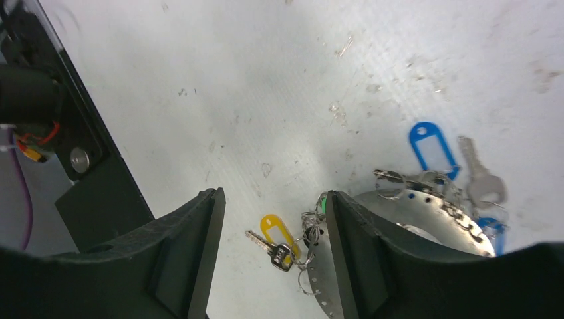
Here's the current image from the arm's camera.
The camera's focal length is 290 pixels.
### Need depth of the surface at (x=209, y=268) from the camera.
124 mm

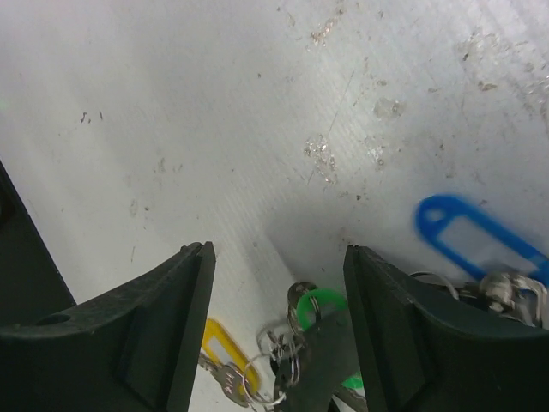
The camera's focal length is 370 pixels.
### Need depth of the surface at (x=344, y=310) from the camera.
156 mm

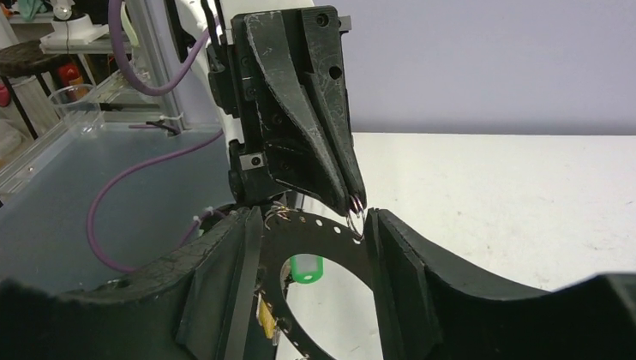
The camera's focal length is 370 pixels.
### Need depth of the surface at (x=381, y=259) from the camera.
118 mm

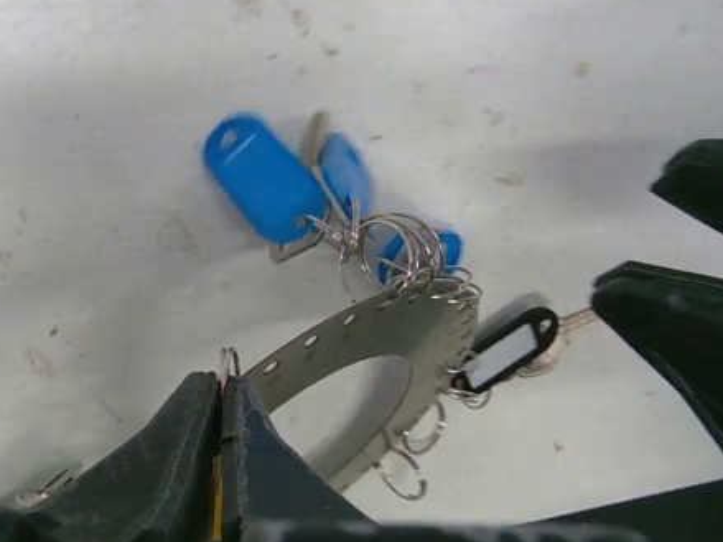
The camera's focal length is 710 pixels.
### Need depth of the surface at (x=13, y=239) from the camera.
199 mm

